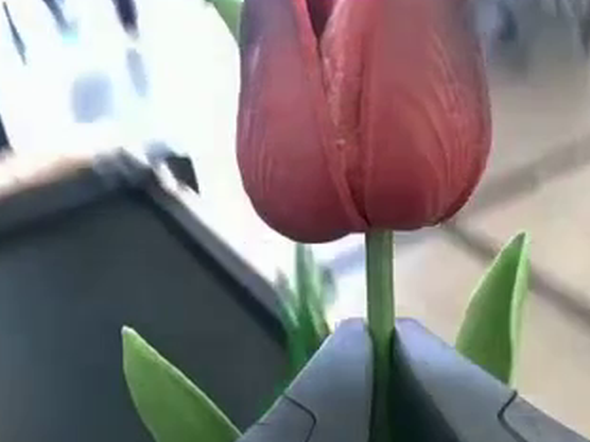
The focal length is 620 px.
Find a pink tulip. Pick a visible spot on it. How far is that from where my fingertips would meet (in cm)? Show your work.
Where the fingertips would meet: pixel (390, 349), depth: about 10.9 cm
Pink tulip: pixel (362, 101), depth: about 9.0 cm
Ahead = object depth - fingertip depth = 9.0 - 10.9 = -1.9 cm
Right of the fingertips: about -0.6 cm
Down from the fingertips: about -4.0 cm
Distance = sqrt(ahead^2 + right^2 + down^2) = sqrt((-1.9)^2 + (-0.6)^2 + (-4.0)^2) = 4.5 cm
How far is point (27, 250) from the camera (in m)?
0.59
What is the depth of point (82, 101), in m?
3.00
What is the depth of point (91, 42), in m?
3.73
